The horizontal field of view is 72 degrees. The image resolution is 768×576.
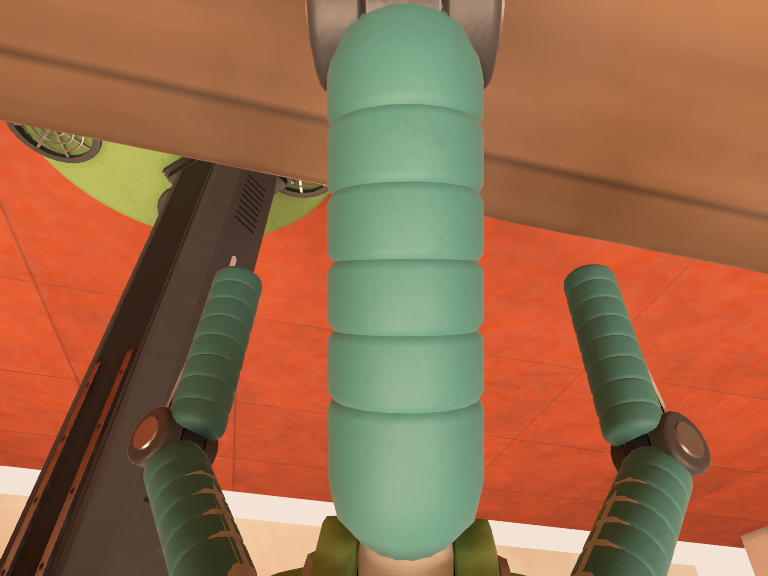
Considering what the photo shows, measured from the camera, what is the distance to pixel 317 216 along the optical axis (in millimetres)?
1234

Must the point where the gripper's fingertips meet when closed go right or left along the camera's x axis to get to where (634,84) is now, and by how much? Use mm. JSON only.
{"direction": "right", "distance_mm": 51}

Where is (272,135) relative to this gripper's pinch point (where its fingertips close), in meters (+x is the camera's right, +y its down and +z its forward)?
(-0.035, -0.017, 0.004)

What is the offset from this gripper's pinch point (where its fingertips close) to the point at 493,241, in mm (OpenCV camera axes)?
(258, -90, 1145)

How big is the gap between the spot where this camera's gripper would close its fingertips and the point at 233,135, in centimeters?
4.8

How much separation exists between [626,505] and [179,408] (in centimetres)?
9.7

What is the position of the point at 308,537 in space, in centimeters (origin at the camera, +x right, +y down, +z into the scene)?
(-43.8, 144.7, 306.7)

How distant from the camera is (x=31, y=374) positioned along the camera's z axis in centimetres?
185.3

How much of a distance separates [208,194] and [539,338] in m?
1.15

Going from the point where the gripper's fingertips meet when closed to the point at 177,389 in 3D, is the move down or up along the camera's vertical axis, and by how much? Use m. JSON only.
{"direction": "down", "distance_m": 0.046}

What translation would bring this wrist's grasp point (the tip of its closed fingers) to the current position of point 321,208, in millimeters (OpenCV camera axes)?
(-150, -161, 1084)

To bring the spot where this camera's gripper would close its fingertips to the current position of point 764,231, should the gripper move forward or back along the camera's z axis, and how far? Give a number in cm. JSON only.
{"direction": "forward", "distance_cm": 2.3}

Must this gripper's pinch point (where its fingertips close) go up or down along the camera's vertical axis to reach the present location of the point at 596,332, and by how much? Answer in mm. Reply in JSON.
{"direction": "down", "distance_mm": 33}

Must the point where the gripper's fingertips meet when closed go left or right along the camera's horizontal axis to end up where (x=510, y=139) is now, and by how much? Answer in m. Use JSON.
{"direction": "right", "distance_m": 0.026}

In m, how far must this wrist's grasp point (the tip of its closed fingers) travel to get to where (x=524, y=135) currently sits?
0.03

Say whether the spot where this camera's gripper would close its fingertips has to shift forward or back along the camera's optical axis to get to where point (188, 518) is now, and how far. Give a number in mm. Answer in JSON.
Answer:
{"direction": "back", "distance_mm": 30}

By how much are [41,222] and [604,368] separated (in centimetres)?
146.5

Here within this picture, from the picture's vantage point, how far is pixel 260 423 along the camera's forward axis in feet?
6.85

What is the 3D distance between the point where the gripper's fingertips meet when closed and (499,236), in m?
1.17

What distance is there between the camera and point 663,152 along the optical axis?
0.442 feet
